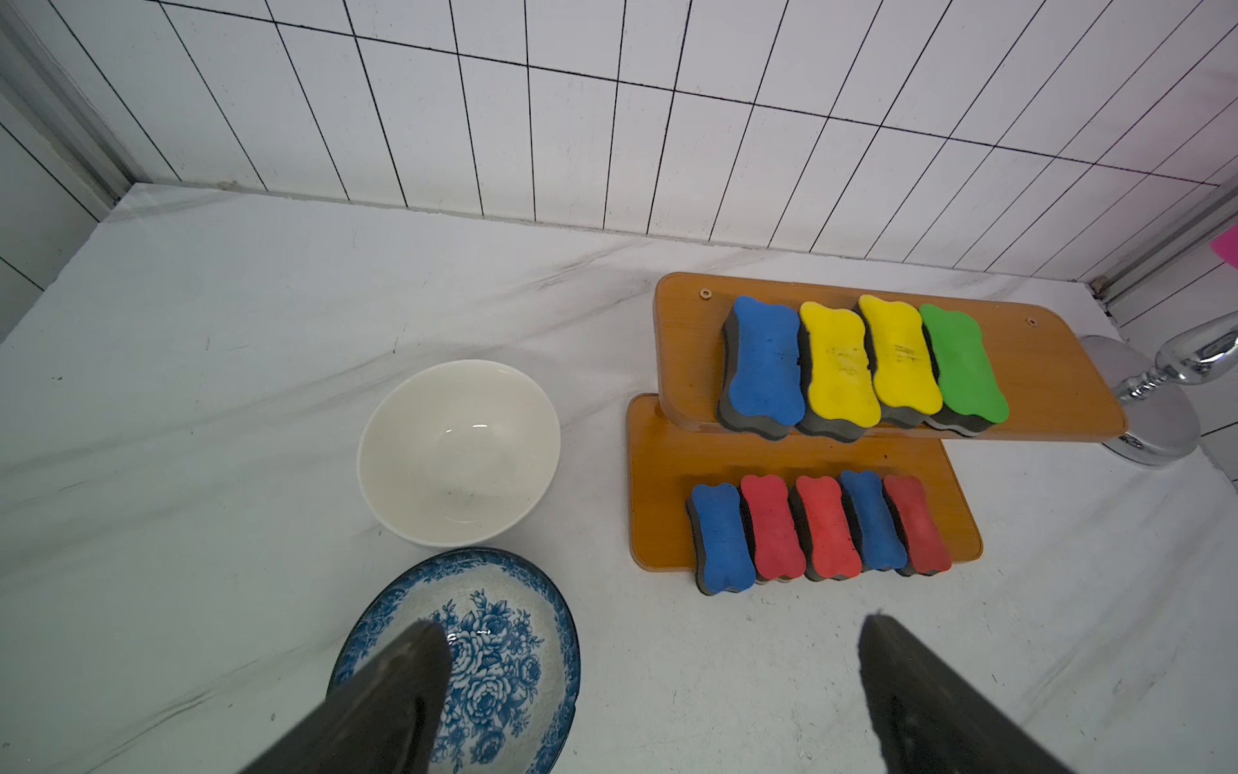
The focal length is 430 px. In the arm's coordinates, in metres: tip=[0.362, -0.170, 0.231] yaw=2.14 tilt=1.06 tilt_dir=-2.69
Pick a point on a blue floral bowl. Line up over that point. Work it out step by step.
Blue floral bowl: at (563, 623)
Spot straight below the gripper: (578, 667)
Error right in the picture ≈ -0.009 m
Error up in the picture ≈ 0.019 m
Picture right, in the arm's axes = (cos(yaw), sin(yaw)) = (cos(2.14), sin(2.14)) = (-0.539, 0.842)
Picture up, in the arm's axes = (-sin(yaw), cos(yaw)) = (-0.842, -0.539)
Move = error right · picture right + error up · picture up = -0.009 · (-0.539, 0.842) + 0.019 · (-0.842, -0.539) = (-0.011, -0.018) m
New position = tip + move = (0.362, -0.170) + (-0.011, -0.018) = (0.351, -0.188) m
Distance to move = √((-0.011)² + (-0.018)²) = 0.021 m
Lined up before moving (within 0.02 m)? 0.021 ≥ 0.02, so no
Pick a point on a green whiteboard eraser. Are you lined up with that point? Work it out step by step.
Green whiteboard eraser: at (961, 365)
Spot straight below the gripper: (578, 667)
Error right in the picture ≈ 0.185 m
Error up in the picture ≈ 0.128 m
Picture right, in the arm's axes = (cos(yaw), sin(yaw)) = (cos(2.14), sin(2.14)) = (-0.539, 0.842)
Picture up, in the arm's axes = (-sin(yaw), cos(yaw)) = (-0.842, -0.539)
Move = error right · picture right + error up · picture up = 0.185 · (-0.539, 0.842) + 0.128 · (-0.842, -0.539) = (-0.207, 0.087) m
New position = tip + move = (0.362, -0.170) + (-0.207, 0.087) = (0.155, -0.083) m
Distance to move = √((-0.207)² + 0.087²) = 0.225 m
Lined up (within 0.02 m)? 0.225 ≥ 0.02, so no
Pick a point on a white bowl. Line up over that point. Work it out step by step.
White bowl: at (402, 416)
Spot straight below the gripper: (578, 667)
Error right in the picture ≈ -0.125 m
Error up in the picture ≈ 0.131 m
Picture right, in the arm's axes = (cos(yaw), sin(yaw)) = (cos(2.14), sin(2.14)) = (-0.539, 0.842)
Picture up, in the arm's axes = (-sin(yaw), cos(yaw)) = (-0.842, -0.539)
Move = error right · picture right + error up · picture up = -0.125 · (-0.539, 0.842) + 0.131 · (-0.842, -0.539) = (-0.043, -0.176) m
New position = tip + move = (0.362, -0.170) + (-0.043, -0.176) = (0.319, -0.346) m
Distance to move = √((-0.043)² + (-0.176)²) = 0.181 m
Lined up before moving (within 0.02 m)? 0.181 ≥ 0.02, so no
